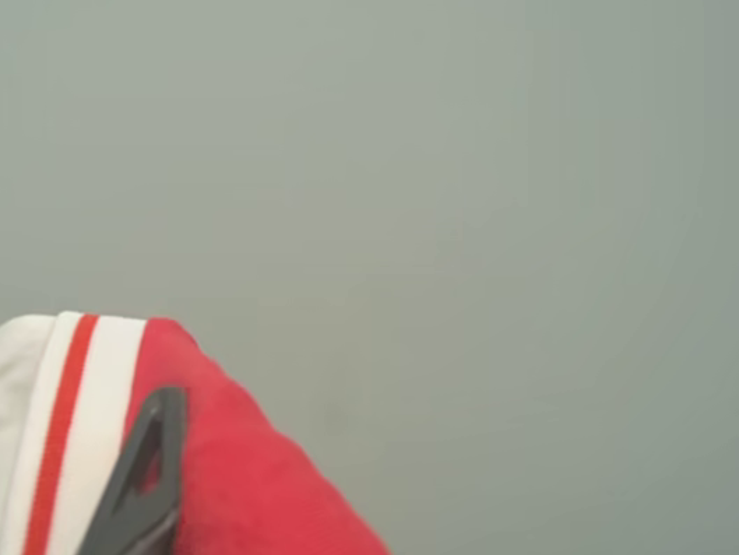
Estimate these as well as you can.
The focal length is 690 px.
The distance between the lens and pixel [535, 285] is 0.609 m.
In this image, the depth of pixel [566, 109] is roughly 0.579 m.
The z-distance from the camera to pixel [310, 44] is 0.566 m.
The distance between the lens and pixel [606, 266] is 0.605 m.
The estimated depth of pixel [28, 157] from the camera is 0.589 m.
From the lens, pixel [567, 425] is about 0.631 m away.
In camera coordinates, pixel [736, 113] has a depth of 0.580 m.
